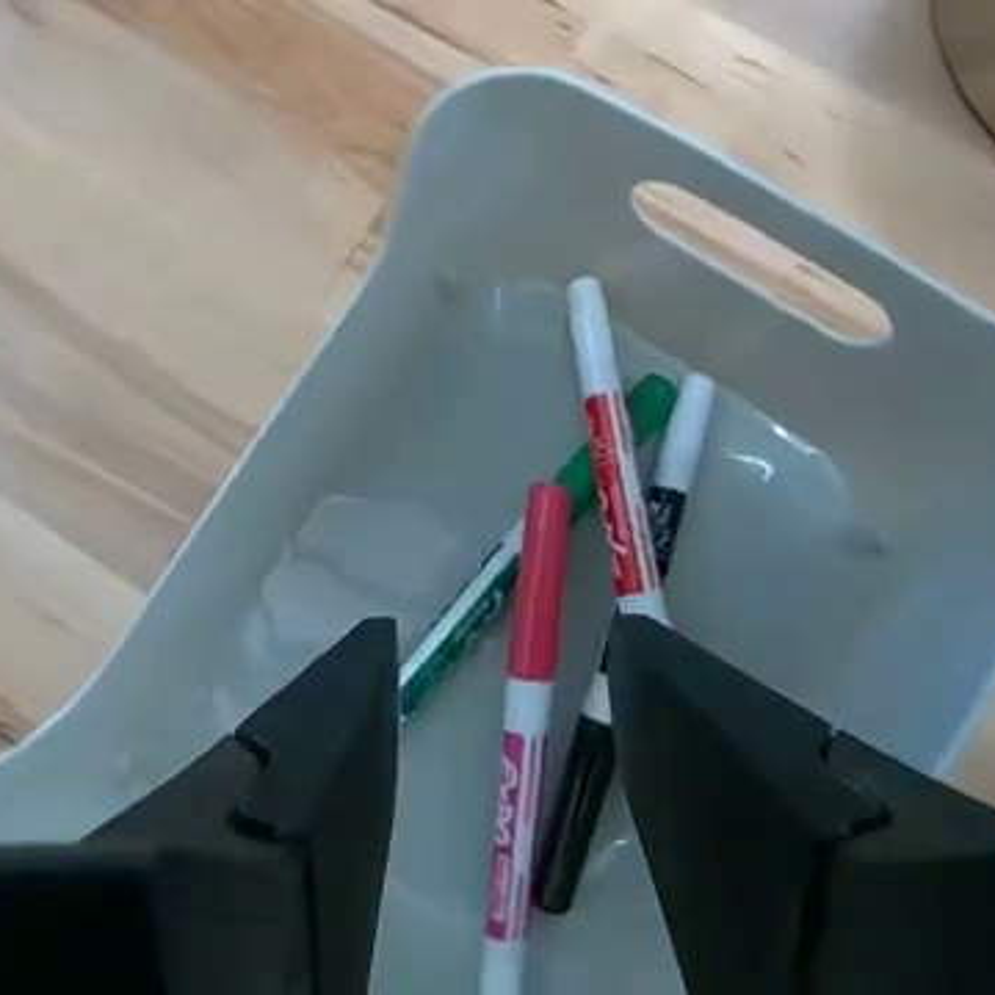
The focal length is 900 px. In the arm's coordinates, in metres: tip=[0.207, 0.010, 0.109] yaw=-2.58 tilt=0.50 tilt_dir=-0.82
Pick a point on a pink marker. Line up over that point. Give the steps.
Pink marker: at (551, 501)
Where the gripper would land: (519, 634)
Gap right in the picture ≈ 0.008 m
Gap up in the picture ≈ 0.032 m
Picture right, in the arm's axes = (cos(yaw), sin(yaw)) = (cos(-2.58), sin(-2.58)) = (-0.846, -0.533)
Picture up, in the arm's axes = (-sin(yaw), cos(yaw)) = (0.533, -0.846)
Move = gap right * picture right + gap up * picture up = 0.008 * (-0.846, -0.533) + 0.032 * (0.533, -0.846) = (0.010, -0.031) m
Target = tip + move = (0.207, 0.010) + (0.010, -0.031) = (0.217, -0.021) m
Distance to move = sqrt(0.010^2 + (-0.031)^2) = 0.033 m
Lined up before the move (within 0.02 m)? 0.033 >= 0.02, so no
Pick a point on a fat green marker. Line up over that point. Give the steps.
Fat green marker: at (482, 598)
Where the gripper would land: (519, 634)
Gap right in the picture ≈ -0.009 m
Gap up in the picture ≈ 0.008 m
Picture right, in the arm's axes = (cos(yaw), sin(yaw)) = (cos(-2.58), sin(-2.58)) = (-0.846, -0.533)
Picture up, in the arm's axes = (-sin(yaw), cos(yaw)) = (0.533, -0.846)
Move = gap right * picture right + gap up * picture up = -0.009 * (-0.846, -0.533) + 0.008 * (0.533, -0.846) = (0.012, -0.002) m
Target = tip + move = (0.207, 0.010) + (0.012, -0.002) = (0.219, 0.008) m
Distance to move = sqrt(0.012^2 + (-0.002)^2) = 0.012 m
Lined up before the move (within 0.02 m)? 0.012 < 0.02, so yes
